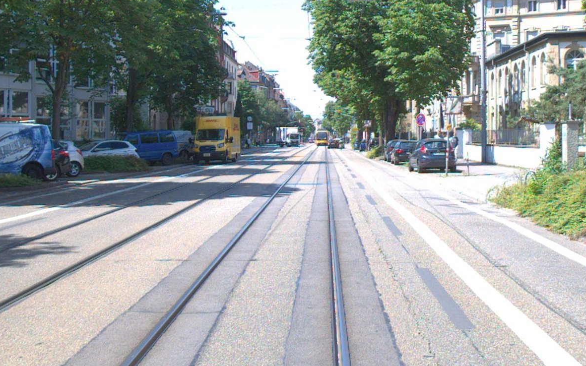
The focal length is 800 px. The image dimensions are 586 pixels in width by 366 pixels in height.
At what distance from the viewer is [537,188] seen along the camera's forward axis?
1679cm

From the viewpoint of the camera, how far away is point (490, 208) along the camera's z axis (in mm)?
18441

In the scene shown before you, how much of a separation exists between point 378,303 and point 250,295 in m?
1.24

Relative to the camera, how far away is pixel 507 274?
916 centimetres

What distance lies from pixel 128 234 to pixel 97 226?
1.35 m

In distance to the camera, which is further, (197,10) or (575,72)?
(197,10)

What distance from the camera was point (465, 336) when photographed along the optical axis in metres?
6.19

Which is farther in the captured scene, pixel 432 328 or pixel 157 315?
pixel 157 315

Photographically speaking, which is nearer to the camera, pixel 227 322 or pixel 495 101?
pixel 227 322

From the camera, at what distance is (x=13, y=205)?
19.2 m

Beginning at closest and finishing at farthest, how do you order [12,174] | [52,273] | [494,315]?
[494,315] < [52,273] < [12,174]

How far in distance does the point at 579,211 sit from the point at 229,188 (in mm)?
12660

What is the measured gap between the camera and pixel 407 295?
25.6ft

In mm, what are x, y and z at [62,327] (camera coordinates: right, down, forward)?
(-1821, 1084, 6547)

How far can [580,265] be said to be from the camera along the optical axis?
9781mm

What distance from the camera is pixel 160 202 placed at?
745 inches

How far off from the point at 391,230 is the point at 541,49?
45.2m

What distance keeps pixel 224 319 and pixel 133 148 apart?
112 ft

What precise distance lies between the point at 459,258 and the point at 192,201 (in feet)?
33.2

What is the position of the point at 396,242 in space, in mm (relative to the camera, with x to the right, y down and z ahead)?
(1500, 830, 11645)

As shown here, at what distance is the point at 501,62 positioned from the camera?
6629 cm

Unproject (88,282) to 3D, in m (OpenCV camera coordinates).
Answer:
(-2.12, 0.98, 8.57)

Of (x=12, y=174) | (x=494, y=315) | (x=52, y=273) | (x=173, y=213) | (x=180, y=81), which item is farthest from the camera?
(x=180, y=81)
